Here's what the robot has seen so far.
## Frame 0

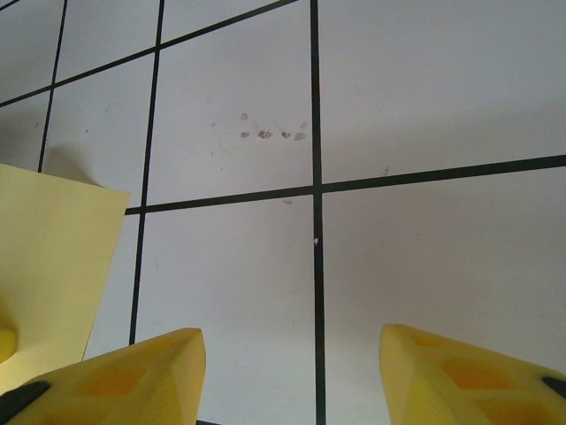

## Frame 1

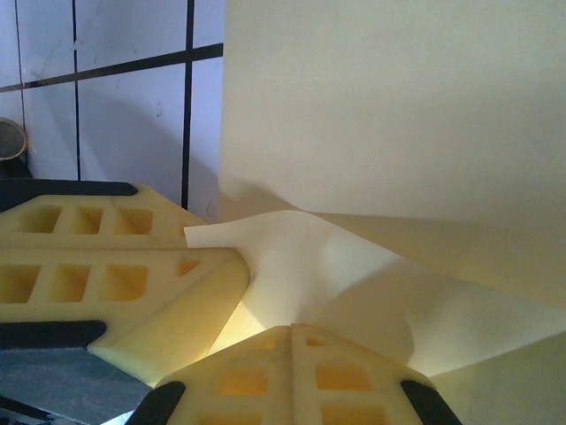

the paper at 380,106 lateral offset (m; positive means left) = -0.02
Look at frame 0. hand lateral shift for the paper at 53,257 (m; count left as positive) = 0.14
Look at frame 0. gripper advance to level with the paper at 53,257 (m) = 0.11
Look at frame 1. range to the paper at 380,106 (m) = 0.07
